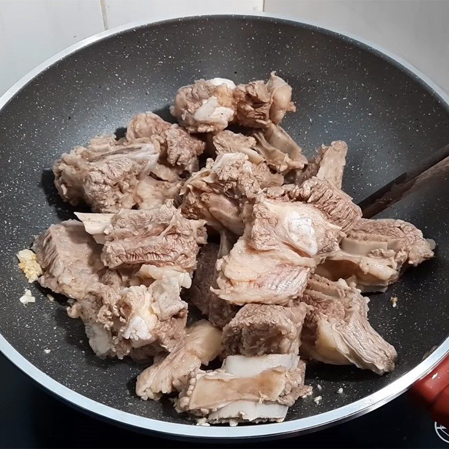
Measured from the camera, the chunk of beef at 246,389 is 43 cm away.
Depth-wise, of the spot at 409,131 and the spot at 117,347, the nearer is the spot at 117,347.
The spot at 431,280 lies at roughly 50 cm from the camera.
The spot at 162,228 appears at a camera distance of 48 cm.
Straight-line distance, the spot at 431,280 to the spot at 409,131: 12 cm.
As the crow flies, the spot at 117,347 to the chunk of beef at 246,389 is 8 cm.
